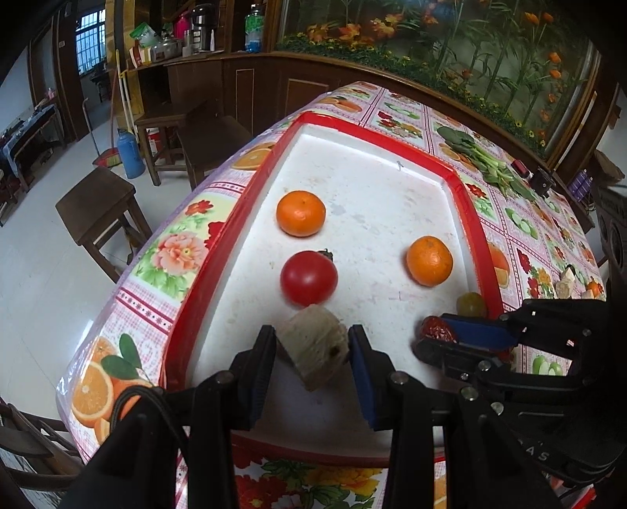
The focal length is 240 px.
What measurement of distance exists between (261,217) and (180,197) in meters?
1.294

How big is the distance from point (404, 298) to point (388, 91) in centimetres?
60.7

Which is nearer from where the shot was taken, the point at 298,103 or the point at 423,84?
the point at 423,84

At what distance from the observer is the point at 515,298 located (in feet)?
0.619

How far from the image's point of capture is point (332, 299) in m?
0.152

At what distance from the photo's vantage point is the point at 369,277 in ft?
0.542

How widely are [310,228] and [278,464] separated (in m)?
0.147

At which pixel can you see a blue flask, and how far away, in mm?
(130, 154), 1112 mm

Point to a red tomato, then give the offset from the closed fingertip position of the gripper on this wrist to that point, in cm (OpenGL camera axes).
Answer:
(308, 278), offset (-0.1, 3.0, 0.6)

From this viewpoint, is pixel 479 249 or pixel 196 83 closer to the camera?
pixel 479 249

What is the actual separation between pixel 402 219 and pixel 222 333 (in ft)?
0.578

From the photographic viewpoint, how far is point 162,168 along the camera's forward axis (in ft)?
3.858

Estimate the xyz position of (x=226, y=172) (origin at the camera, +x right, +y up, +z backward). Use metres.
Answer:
(-0.080, 0.092, -0.206)

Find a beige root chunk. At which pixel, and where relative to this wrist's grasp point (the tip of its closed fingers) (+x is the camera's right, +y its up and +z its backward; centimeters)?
(314,349), offset (0.2, 0.1, 3.1)

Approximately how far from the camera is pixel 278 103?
3.741 ft

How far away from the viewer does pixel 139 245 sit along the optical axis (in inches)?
36.60

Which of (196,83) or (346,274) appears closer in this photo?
(346,274)

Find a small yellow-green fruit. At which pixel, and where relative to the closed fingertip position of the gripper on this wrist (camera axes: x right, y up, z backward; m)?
(471, 304), offset (0.122, 0.008, -0.021)

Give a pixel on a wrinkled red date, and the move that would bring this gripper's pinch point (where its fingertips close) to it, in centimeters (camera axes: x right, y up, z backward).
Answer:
(437, 328), offset (7.9, -0.2, -0.1)

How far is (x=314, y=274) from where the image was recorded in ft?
0.414

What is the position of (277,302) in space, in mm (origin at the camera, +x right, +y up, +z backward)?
(-20, -20, -145)

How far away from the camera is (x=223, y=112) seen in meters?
1.101
